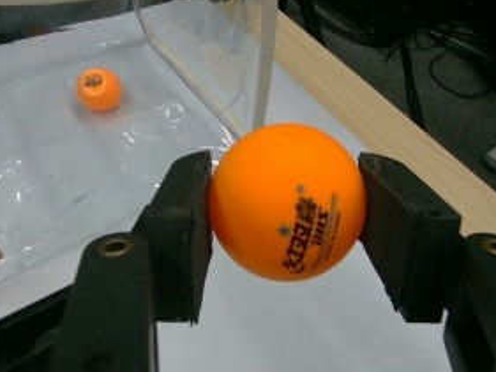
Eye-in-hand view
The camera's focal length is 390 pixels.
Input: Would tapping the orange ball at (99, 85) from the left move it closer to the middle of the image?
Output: Yes.
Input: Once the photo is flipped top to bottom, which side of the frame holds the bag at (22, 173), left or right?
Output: Left.
